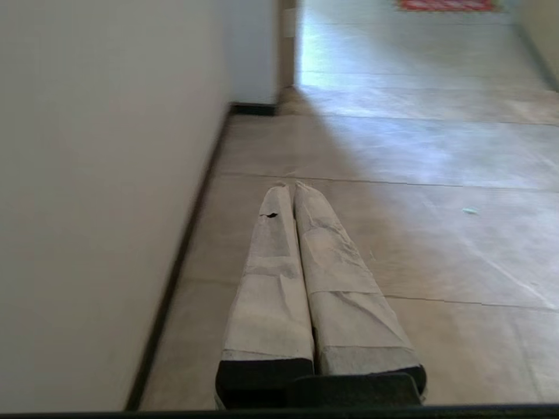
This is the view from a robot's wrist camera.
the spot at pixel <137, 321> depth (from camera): 28.2 inches
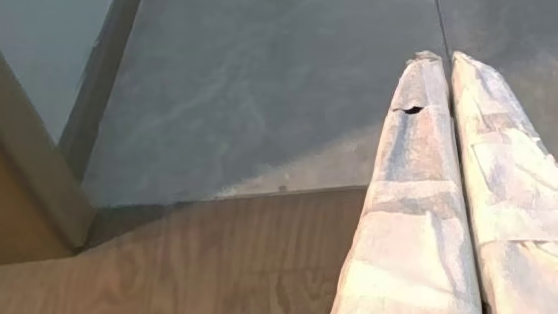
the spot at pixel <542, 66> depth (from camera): 42.5 inches
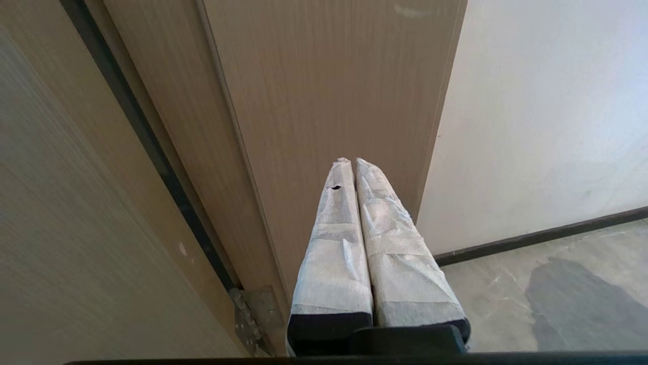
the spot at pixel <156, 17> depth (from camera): 9.0 inches
